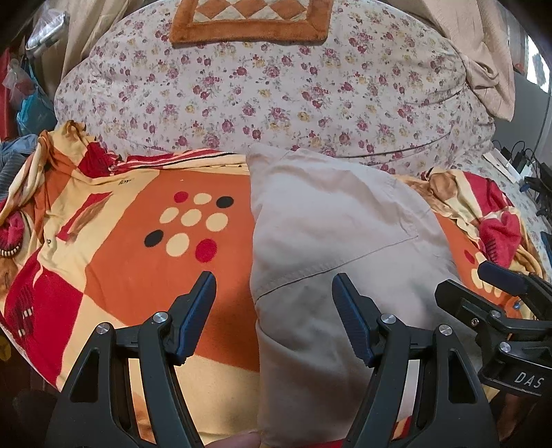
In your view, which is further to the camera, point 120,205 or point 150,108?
point 150,108

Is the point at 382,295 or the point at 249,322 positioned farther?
the point at 249,322

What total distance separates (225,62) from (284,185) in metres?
0.40

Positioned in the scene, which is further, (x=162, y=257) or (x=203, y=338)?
(x=162, y=257)

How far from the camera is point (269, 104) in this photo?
1.366 ft

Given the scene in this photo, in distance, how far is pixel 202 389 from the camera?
13.8cm

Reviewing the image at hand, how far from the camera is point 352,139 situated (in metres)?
0.43

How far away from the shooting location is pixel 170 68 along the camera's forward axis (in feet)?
1.28

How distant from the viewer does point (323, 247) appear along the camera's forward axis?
0.577ft

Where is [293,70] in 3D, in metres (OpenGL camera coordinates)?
(0.047, 0.363, -0.400)

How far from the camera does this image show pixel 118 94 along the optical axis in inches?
15.70

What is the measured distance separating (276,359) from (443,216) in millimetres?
432

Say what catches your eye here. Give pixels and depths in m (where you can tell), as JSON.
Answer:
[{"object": "orange checkered mat", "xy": [251, 17]}, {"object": "folded beige-grey garment", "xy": [331, 241], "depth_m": 0.179}, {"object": "big floral quilt", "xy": [276, 90], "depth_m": 0.412}]

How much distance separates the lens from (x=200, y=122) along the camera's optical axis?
421mm

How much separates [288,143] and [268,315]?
0.39 m

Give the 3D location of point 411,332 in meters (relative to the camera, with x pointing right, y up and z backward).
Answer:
(0.057, -0.044, -0.066)

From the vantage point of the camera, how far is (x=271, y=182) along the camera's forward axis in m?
0.24

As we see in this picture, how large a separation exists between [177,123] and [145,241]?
31.8cm
